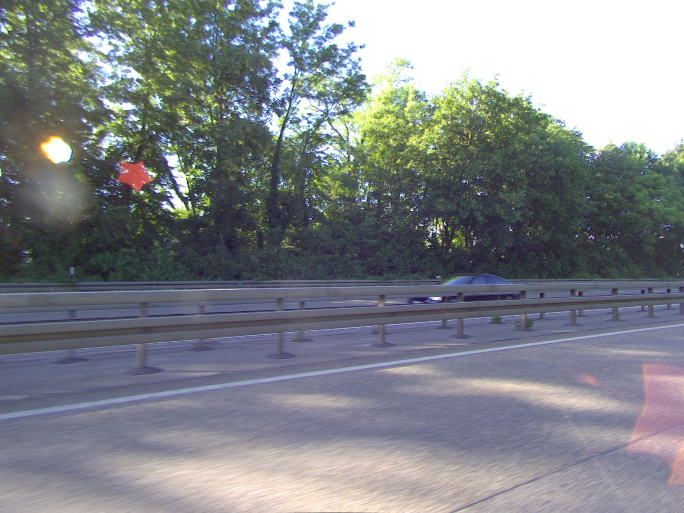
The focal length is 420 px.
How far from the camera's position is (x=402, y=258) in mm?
28215

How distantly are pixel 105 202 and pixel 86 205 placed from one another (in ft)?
2.92

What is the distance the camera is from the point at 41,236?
60.0 ft

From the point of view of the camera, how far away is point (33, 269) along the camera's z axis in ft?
60.4

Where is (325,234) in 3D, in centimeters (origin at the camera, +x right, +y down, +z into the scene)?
(-105, -130, 2648)

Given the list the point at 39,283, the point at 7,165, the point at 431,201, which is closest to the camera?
the point at 39,283

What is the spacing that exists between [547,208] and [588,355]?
29.8m

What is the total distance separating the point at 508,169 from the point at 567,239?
12732 mm

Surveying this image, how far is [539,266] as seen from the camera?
35.8 m

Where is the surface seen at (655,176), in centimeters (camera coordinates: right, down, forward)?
(2948, -720, 3996)

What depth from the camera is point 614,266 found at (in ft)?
134

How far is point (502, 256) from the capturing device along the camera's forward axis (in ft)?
113

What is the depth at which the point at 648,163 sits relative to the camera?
1760 inches

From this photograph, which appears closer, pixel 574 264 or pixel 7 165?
pixel 7 165

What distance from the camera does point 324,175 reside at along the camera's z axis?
32567mm

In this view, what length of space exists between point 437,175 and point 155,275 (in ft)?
60.2

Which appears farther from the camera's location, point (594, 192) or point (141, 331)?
point (594, 192)

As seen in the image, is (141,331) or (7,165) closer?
(141,331)

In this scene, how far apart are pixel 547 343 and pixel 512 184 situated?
24467 millimetres

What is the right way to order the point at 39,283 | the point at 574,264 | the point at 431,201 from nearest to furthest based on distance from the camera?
the point at 39,283 < the point at 431,201 < the point at 574,264

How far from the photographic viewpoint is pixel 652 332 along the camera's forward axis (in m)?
8.95

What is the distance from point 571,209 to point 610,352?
1262 inches

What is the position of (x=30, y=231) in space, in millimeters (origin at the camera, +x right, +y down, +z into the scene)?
(-13551, -1052, 18142)
